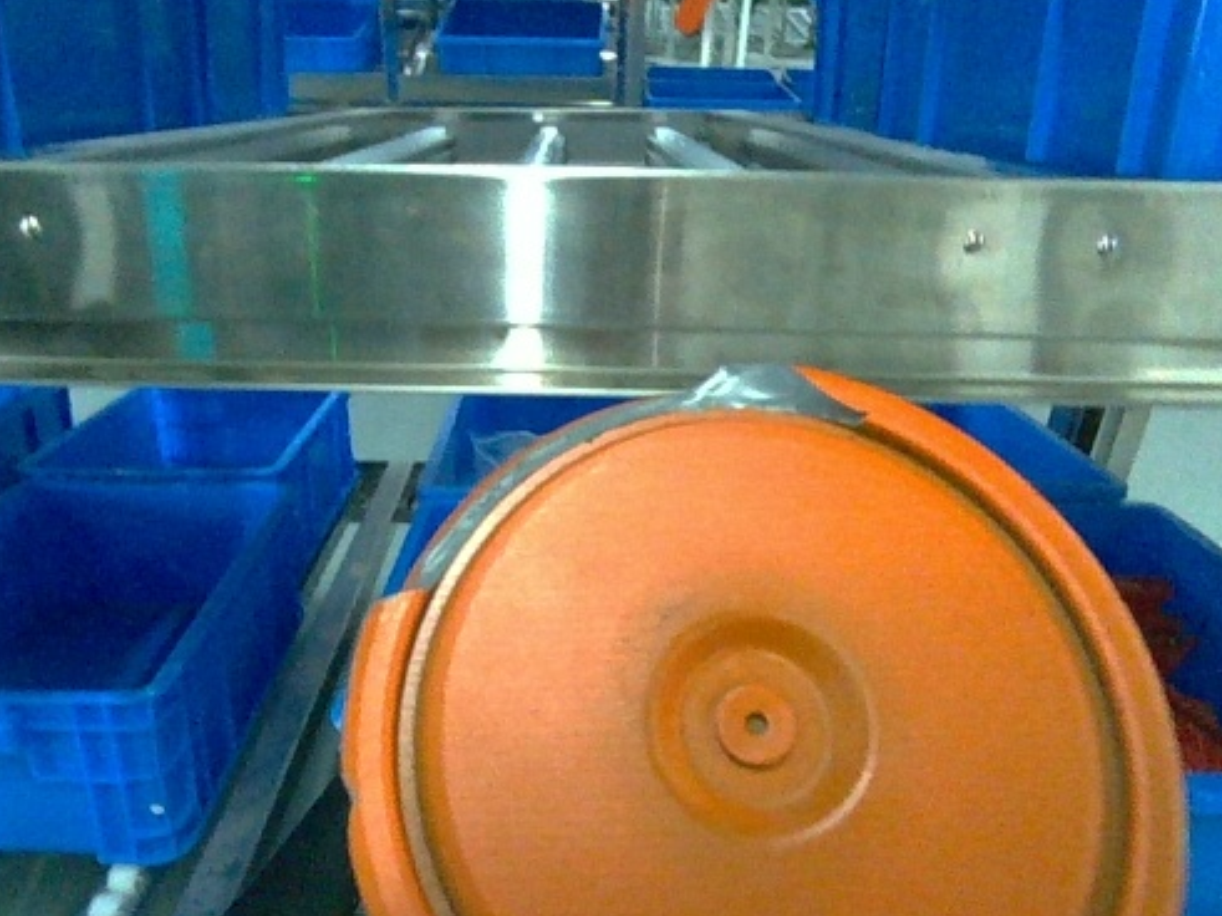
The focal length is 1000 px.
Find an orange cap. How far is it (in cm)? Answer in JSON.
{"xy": [760, 745], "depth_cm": 6.5}
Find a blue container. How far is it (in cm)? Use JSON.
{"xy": [130, 710], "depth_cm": 71.8}
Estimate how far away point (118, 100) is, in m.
0.715
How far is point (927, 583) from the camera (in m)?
0.065
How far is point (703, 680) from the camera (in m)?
0.064
